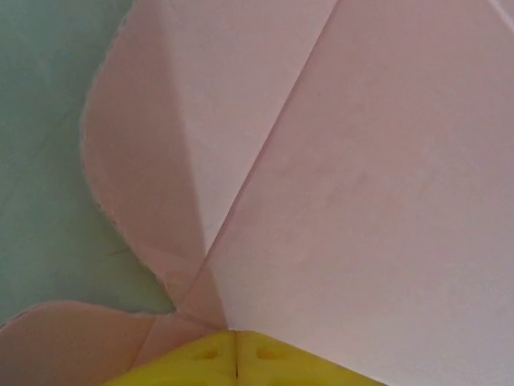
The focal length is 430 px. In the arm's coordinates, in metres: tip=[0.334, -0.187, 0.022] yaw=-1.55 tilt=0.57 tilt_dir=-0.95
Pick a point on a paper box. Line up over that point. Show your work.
Paper box: at (381, 148)
Spot straight below the gripper: (229, 349)
Offset right in the image ~ 0.041 m
Offset up in the image ~ 0.044 m
Image right, in the arm's axes = (cos(yaw), sin(yaw)) = (cos(-1.55), sin(-1.55)) = (0.021, -1.000)
Image up, in the arm's axes = (-sin(yaw), cos(yaw)) = (1.000, 0.021)
Move = offset right * image right + offset up * image up = 0.041 * (0.021, -1.000) + 0.044 * (1.000, 0.021) = (0.045, -0.040) m
Goal = tip + move = (0.334, -0.187) + (0.045, -0.040) = (0.379, -0.227) m
Length of the move = sqrt(0.045**2 + (-0.040)**2) = 0.060 m
Lined up already (within 0.02 m)? 0.060 >= 0.02, so no
